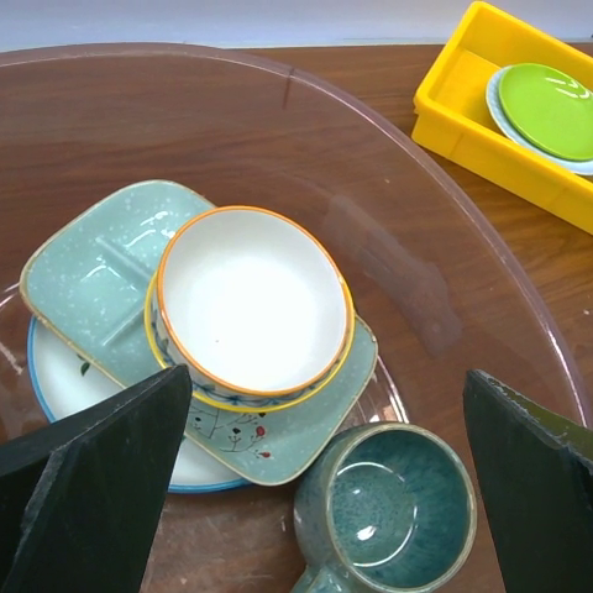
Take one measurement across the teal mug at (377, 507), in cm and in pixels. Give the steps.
True size ~ 10.6 cm
Endpoints: (295, 507), (475, 507)
Apparent size = 475 - 295 = 180 px
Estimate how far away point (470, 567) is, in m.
0.346
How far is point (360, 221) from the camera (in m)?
0.365
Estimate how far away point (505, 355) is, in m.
0.290
